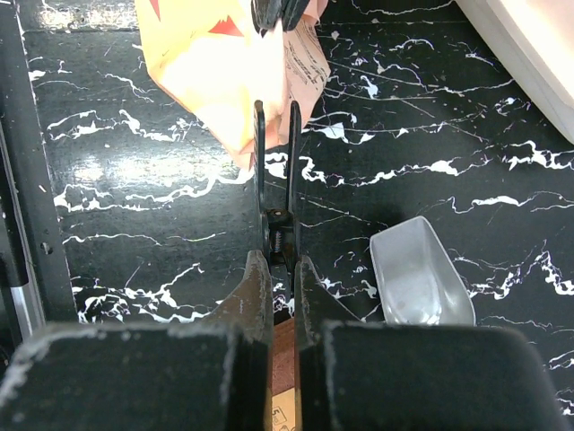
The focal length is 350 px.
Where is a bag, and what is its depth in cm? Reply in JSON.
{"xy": [206, 54], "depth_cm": 18.9}
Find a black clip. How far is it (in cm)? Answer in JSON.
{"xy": [280, 228], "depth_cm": 13.6}
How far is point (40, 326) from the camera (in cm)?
34.4
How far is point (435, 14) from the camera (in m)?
0.302
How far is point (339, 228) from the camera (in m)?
0.335
